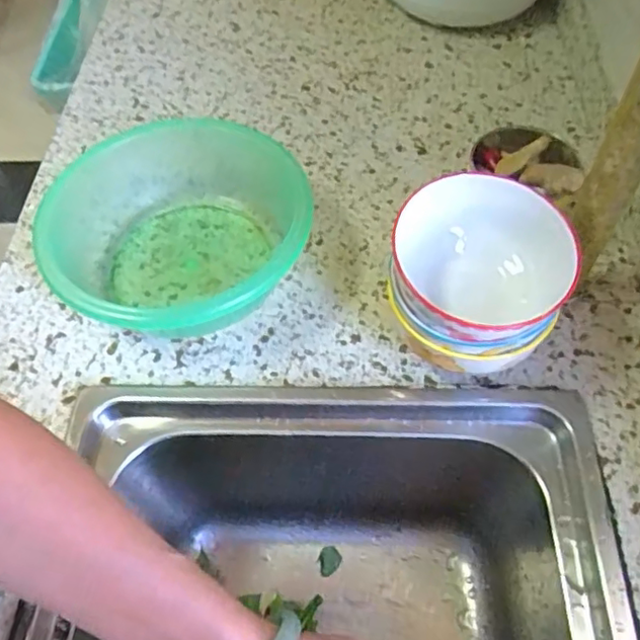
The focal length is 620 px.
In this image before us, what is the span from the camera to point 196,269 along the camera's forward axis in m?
0.57

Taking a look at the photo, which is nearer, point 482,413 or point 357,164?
point 482,413

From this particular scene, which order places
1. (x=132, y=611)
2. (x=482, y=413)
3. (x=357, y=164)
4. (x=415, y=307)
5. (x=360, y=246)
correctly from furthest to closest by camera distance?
(x=357, y=164) → (x=360, y=246) → (x=482, y=413) → (x=415, y=307) → (x=132, y=611)

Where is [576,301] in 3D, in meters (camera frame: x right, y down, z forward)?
(0.222, -0.016, 0.534)

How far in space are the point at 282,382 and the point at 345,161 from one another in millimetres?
264

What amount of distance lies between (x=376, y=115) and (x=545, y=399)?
367mm

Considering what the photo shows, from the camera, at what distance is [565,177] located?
50.3 centimetres

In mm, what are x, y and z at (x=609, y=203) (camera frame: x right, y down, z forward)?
(201, -81, 429)

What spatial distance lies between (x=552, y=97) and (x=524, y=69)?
0.06 m

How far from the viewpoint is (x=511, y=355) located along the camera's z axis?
436 millimetres

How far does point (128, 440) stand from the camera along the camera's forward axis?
488mm

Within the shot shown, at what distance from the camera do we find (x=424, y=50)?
748 millimetres

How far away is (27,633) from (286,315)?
0.30 metres

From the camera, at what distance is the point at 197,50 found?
76.8 cm

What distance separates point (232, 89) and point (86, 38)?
0.24 m

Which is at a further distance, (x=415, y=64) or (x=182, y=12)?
(x=182, y=12)

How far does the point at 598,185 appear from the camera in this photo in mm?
423

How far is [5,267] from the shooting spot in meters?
0.58

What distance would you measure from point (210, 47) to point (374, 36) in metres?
0.20

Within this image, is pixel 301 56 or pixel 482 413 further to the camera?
pixel 301 56

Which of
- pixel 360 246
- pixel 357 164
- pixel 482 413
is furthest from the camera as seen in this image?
pixel 357 164

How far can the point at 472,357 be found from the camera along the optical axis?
43.2 centimetres

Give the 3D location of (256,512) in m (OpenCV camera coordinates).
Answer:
(-0.064, 0.194, 0.623)
